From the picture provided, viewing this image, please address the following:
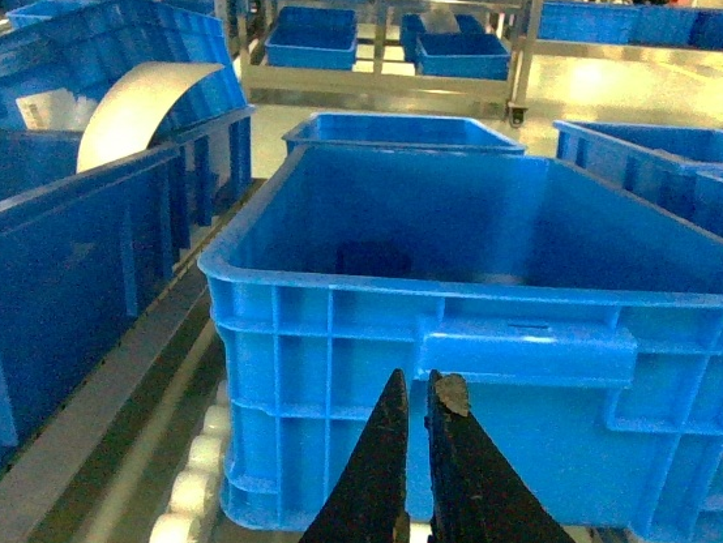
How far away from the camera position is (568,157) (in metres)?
0.990

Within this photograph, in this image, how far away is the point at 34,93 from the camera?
2.084 ft

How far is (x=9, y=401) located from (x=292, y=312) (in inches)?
8.55

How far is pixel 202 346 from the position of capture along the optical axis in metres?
0.514

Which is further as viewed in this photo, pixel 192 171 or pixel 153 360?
pixel 192 171

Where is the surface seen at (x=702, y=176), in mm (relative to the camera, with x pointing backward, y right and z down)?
(-589, 388, -108)

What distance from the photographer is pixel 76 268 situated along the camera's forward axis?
418 mm

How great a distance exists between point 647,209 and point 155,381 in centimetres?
42.3

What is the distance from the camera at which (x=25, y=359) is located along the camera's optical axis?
36.0 cm

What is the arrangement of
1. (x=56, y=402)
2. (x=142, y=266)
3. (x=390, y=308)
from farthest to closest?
(x=142, y=266) > (x=56, y=402) > (x=390, y=308)

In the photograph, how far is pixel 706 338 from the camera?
0.255 metres

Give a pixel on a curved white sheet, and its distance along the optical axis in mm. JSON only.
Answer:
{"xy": [141, 108], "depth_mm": 561}

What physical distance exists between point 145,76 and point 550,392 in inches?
21.47

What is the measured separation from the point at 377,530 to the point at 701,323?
9.89 inches

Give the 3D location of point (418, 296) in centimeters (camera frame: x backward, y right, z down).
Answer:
(-24.9, 2.7, 1.2)

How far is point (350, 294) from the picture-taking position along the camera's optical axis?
250mm

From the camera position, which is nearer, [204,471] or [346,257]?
[204,471]

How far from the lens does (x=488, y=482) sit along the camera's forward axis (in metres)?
0.070
